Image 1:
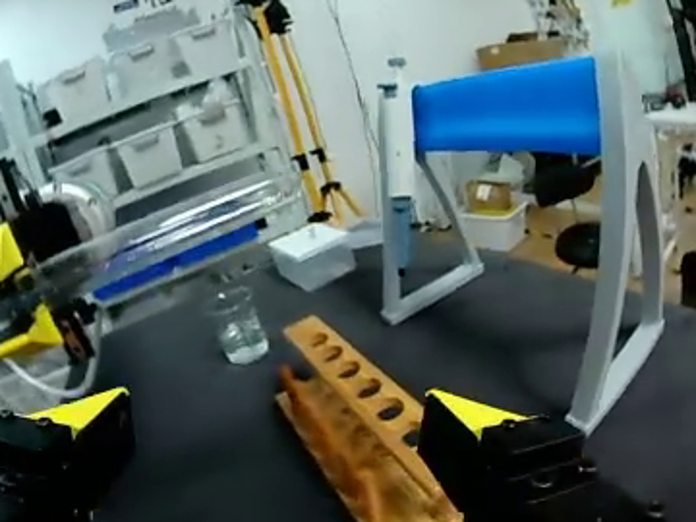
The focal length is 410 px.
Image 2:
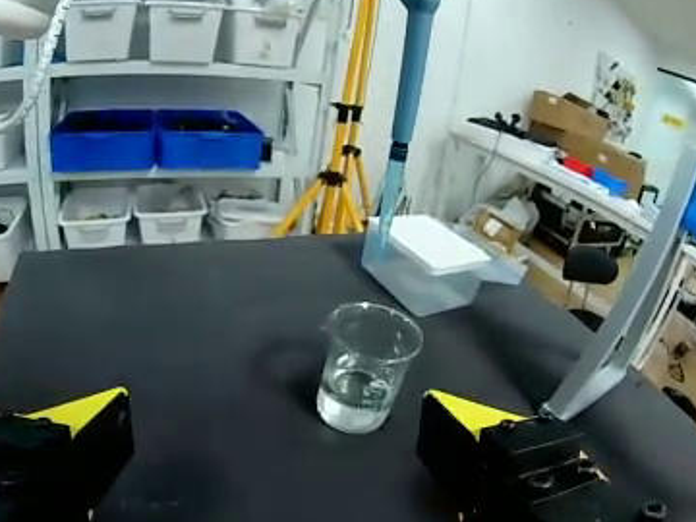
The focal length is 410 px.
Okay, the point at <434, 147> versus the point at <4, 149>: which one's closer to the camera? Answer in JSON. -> {"value": "point at <4, 149>"}
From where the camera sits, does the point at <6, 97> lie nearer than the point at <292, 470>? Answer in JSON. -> {"value": false}
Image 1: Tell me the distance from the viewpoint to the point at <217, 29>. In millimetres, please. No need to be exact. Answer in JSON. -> {"value_mm": 1641}
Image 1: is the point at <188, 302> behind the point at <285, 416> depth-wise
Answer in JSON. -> {"value": true}
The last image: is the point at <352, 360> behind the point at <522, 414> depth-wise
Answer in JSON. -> {"value": false}
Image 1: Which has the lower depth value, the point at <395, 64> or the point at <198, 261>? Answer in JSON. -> {"value": "point at <395, 64>"}
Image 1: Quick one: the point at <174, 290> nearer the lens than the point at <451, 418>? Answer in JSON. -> {"value": false}
